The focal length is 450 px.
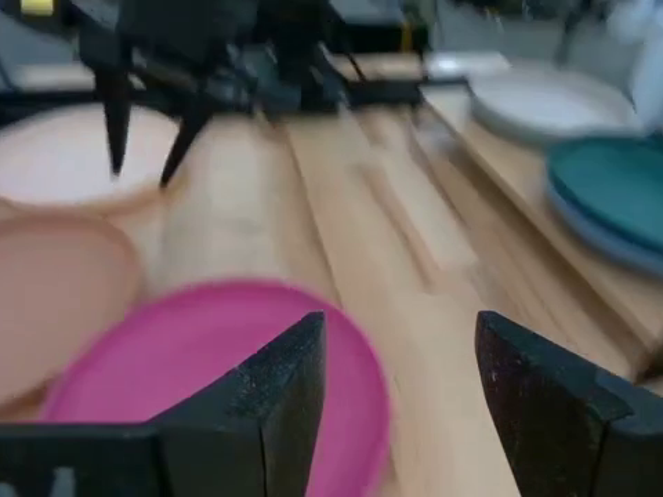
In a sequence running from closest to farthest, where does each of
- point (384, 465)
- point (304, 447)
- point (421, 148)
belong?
point (304, 447)
point (384, 465)
point (421, 148)

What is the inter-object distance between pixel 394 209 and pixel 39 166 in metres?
0.358

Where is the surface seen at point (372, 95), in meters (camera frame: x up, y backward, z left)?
(0.202, -0.591, -0.055)

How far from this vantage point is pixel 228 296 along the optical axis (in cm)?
33.4

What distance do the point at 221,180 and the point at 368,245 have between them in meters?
0.172

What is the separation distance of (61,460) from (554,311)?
0.370 meters

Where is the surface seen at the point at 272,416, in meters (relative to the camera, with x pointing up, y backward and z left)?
(-0.024, -0.065, 0.008)

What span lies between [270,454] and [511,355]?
4.7 centimetres

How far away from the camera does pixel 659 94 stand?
221.0 cm

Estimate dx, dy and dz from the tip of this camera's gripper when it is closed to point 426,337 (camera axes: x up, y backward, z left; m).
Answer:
(-0.047, -0.218, -0.051)

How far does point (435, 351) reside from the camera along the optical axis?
316 millimetres

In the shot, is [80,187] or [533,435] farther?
[80,187]

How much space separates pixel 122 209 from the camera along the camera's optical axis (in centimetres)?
42.6

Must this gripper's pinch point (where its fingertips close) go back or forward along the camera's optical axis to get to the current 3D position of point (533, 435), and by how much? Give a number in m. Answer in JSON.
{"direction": "back", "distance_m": 0.034}

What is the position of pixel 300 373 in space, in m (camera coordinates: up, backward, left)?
(-0.022, -0.080, 0.005)

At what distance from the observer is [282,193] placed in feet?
1.485

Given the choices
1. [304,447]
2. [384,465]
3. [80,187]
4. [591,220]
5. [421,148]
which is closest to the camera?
[304,447]

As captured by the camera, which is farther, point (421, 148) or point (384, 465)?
point (421, 148)

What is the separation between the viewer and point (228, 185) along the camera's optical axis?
0.459 meters

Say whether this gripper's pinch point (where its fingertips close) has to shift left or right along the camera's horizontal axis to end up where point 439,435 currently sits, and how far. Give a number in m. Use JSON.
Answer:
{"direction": "right", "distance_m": 0.048}

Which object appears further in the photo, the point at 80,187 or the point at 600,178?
the point at 80,187

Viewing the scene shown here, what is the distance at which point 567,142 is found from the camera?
1.264 ft

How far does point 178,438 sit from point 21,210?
461 mm

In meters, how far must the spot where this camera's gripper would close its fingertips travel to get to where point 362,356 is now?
0.191

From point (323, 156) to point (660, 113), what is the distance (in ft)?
8.350

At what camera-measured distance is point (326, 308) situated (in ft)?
1.045

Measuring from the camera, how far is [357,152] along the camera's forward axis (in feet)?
1.692
